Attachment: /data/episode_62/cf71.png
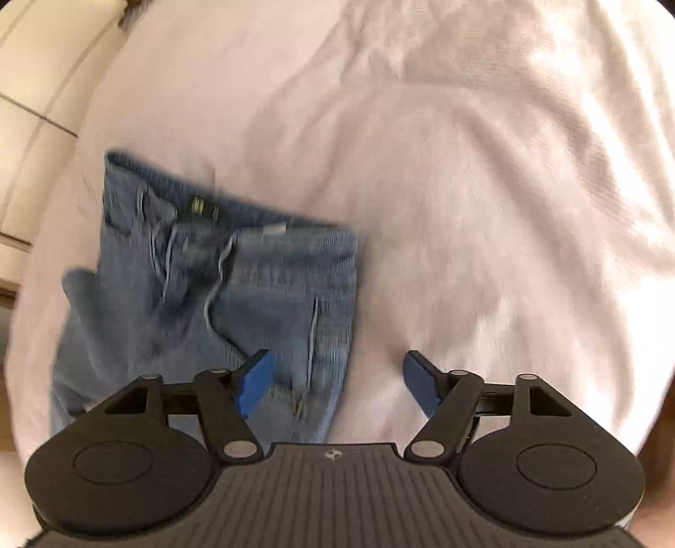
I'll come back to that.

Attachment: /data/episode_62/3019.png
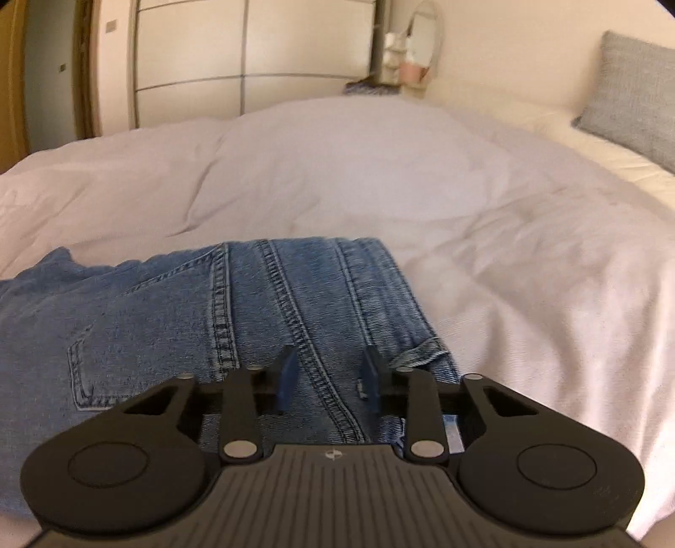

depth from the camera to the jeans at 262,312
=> It's about 168 mm away.
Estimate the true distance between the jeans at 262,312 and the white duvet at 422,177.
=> It's about 332 mm.
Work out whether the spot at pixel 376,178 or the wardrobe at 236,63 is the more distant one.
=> Probably the wardrobe at 236,63.
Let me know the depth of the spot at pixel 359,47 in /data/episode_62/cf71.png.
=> Roughly 251 mm.
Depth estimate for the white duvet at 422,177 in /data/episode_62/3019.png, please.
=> That's 411 mm.
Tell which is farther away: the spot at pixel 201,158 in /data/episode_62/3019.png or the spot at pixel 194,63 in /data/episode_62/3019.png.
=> Farther: the spot at pixel 194,63 in /data/episode_62/3019.png
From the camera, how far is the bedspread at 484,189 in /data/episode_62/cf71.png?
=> The bedspread at 484,189 in /data/episode_62/cf71.png sits about 166 mm away.
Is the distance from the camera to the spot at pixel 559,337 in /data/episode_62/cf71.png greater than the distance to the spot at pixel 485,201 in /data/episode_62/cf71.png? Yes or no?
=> no
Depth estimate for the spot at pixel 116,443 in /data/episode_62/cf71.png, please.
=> Roughly 50 mm from the viewpoint.
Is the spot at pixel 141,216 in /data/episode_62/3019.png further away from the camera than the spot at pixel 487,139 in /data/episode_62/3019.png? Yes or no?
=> no
